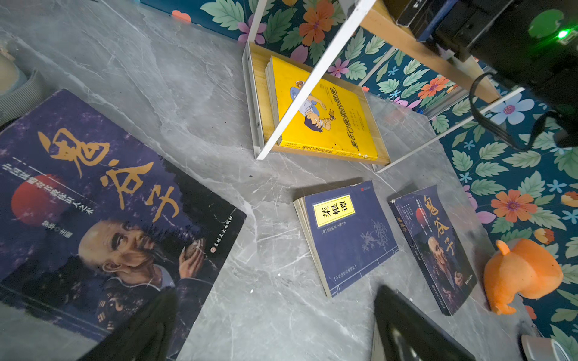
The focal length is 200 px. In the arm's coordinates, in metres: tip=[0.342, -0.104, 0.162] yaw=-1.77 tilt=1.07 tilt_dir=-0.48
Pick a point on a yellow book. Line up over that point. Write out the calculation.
Yellow book: pixel (328, 118)
Going straight down, the gripper lands at: (210, 306)
Error right in the image: about 0.145 m
Error up in the image: about 0.261 m
Image right, in the arm's axes = (cos(yaw), sin(yaw)) = (cos(-1.77), sin(-1.77)) = (-0.198, -0.980)
Image up, in the arm's axes = (-sin(yaw), cos(yaw)) = (0.980, -0.198)
Move = error right * image right + error up * image up = 0.145 * (-0.198, -0.980) + 0.261 * (0.980, -0.198) = (0.227, -0.194) m
Target = tip + move = (0.342, -0.104) + (0.227, -0.194) = (0.569, -0.298) m
Distance to move = sqrt(0.227^2 + (-0.194)^2) = 0.299 m
Lined up to begin with (within 0.02 m)? 0.299 >= 0.02, so no
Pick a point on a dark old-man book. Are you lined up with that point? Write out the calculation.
Dark old-man book: pixel (93, 203)
Going straight down, the gripper lands at: (210, 306)
Error right in the image: about -0.119 m
Error up in the image: about 0.076 m
Image right, in the arm's axes = (cos(yaw), sin(yaw)) = (cos(-1.77), sin(-1.77)) = (-0.198, -0.980)
Image up, in the arm's axes = (-sin(yaw), cos(yaw)) = (0.980, -0.198)
Move = error right * image right + error up * image up = -0.119 * (-0.198, -0.980) + 0.076 * (0.980, -0.198) = (0.098, 0.102) m
Target = tip + move = (0.342, -0.104) + (0.098, 0.102) = (0.440, -0.002) m
Distance to move = sqrt(0.098^2 + 0.102^2) = 0.141 m
Lined up (within 0.02 m)? 0.141 >= 0.02, so no
